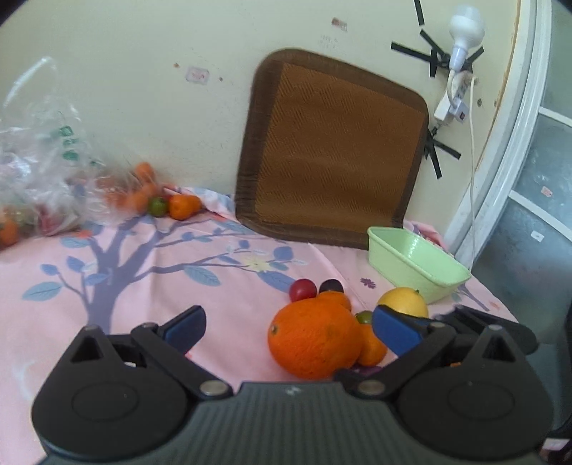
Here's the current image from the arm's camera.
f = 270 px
In this picture, how far from the camera is the spot at (x=254, y=351)? Tell me briefly.
Answer: The depth is 8.2 inches.
The spot at (x=507, y=143) to the spot at (x=113, y=193), how far? Tell me briefly.
Answer: About 36.0 inches.
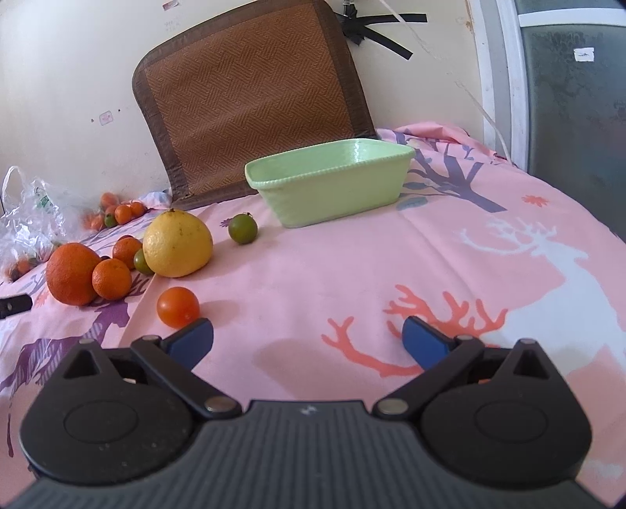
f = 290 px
In this picture, how far from the camera is the spot at (x=553, y=311)? Tell me briefly.
Answer: The depth is 4.9 inches.
The spot at (x=328, y=275) to the spot at (x=525, y=359), how far? Tell me briefly.
Answer: About 5.8 inches.
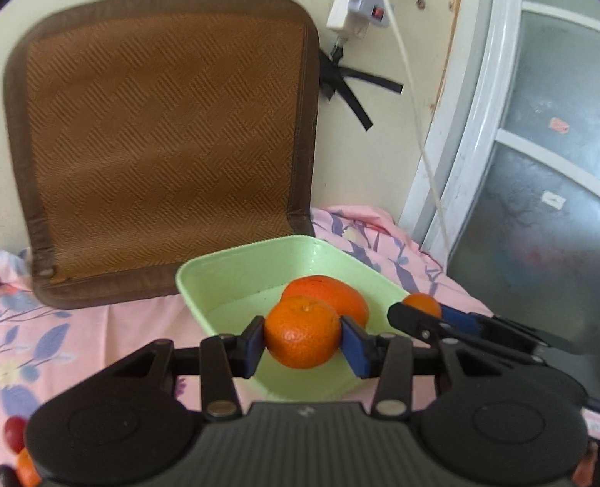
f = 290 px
In this picture, how far from the camera is the spot at (x=482, y=97)? Tell me briefly.
Answer: The depth is 15.0 inches.
The spot at (x=482, y=97) to the spot at (x=378, y=182), how far? Tell me briefly.
Answer: About 10.1 inches.
